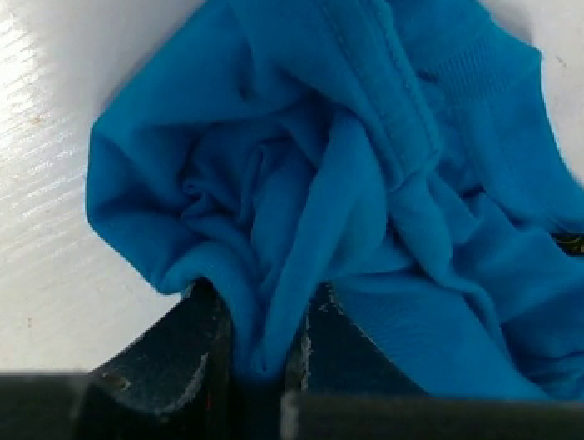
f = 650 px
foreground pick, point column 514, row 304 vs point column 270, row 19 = point column 270, row 19
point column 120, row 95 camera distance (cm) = 12.8
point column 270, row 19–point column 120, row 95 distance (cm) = 3.4
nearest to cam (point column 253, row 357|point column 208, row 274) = point column 253, row 357
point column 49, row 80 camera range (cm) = 12.5
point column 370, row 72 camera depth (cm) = 12.0
